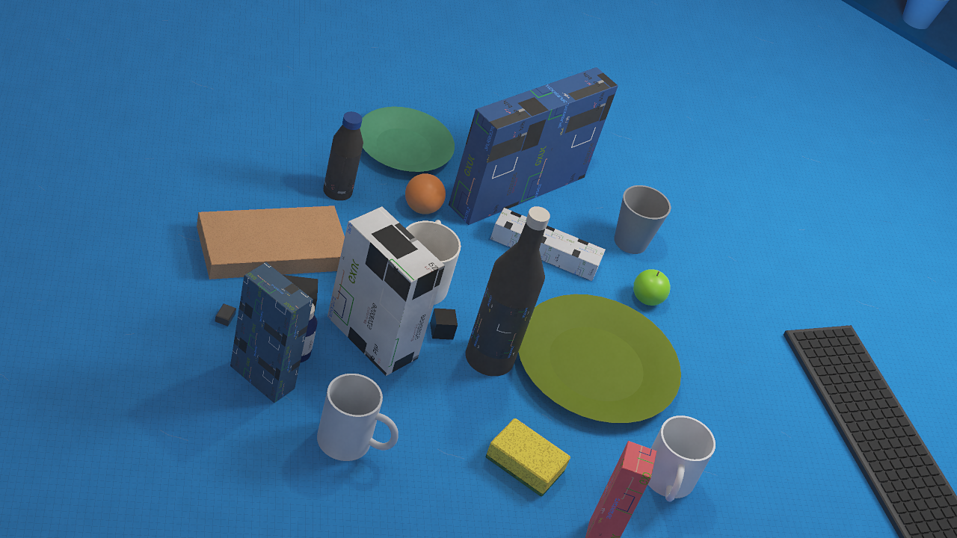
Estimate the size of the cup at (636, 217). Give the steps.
True span ~ 11.4 cm
Edge pixels: (618, 245), (655, 189)
Span in pixels = sqrt((655 - 618)**2 + (245 - 189)**2) = 67 px
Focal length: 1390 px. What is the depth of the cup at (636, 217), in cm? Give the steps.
Distance = focal length * true span / span in pixels = 1390 * 11.4 / 67 = 236.5 cm
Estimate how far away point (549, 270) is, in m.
2.28
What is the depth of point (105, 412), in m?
1.88
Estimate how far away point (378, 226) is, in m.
1.97
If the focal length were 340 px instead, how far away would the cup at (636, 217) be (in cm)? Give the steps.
Distance = focal length * true span / span in pixels = 340 * 11.4 / 67 = 57.9 cm
